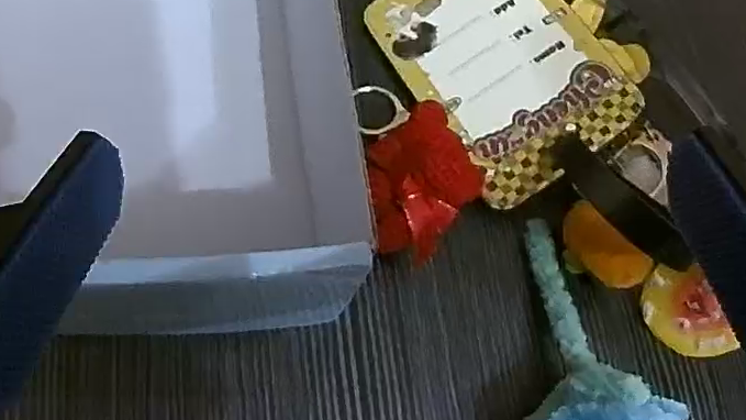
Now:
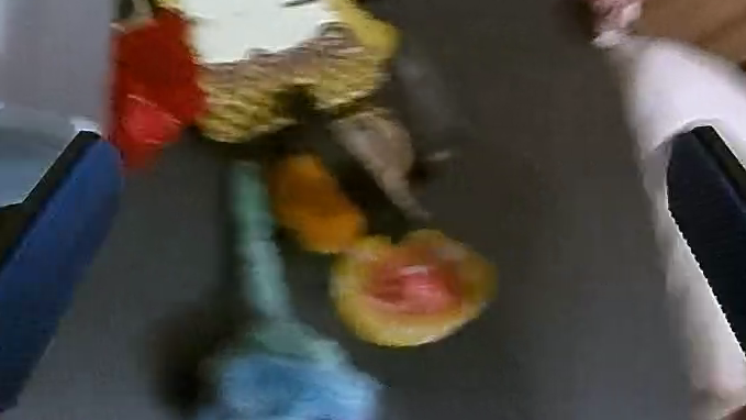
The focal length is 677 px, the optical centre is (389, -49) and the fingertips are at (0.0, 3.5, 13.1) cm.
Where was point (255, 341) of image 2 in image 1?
[570, 390]
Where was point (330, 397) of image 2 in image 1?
out of view
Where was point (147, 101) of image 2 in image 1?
[422, 194]
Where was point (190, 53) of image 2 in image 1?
[458, 135]
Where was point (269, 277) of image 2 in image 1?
[573, 326]
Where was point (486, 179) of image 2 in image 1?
out of view
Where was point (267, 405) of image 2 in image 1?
out of view
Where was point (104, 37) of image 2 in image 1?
[361, 150]
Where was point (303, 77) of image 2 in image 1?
[570, 124]
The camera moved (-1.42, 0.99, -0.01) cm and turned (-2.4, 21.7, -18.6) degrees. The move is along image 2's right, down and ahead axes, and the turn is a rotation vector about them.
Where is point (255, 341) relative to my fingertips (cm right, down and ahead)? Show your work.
Match in image 1: (570, 390)
Lens distortion: too large to triangulate
Estimated depth ≈ 16.7 cm
Right of the camera ≈ -3.8 cm
Down from the camera ≈ 11.1 cm
Offset = (right, down, depth) - fingertips = (-3.8, 11.1, 16.7) - (0.0, 3.5, 13.1) = (-3.8, 7.6, 3.6) cm
Between the fingers? no
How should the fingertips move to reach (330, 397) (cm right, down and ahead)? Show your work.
Match in image 1: out of view, so can't triangulate
Estimated depth ≈ 15.0 cm
Right of the camera ≈ -1.6 cm
Down from the camera ≈ 11.8 cm
Offset = (right, down, depth) - fingertips = (-1.6, 11.8, 15.0) - (0.0, 3.5, 13.1) = (-1.6, 8.3, 1.9) cm
Between the fingers? no
